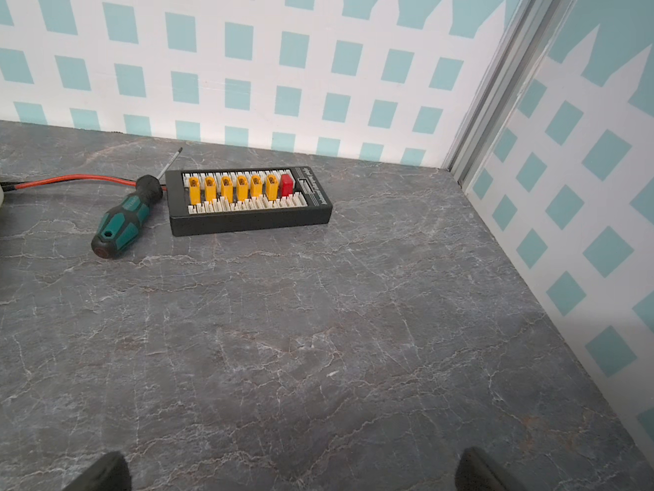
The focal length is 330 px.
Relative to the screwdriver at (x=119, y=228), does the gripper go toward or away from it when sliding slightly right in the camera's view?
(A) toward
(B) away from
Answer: (B)
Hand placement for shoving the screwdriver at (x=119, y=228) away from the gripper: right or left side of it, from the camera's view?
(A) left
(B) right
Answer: (B)
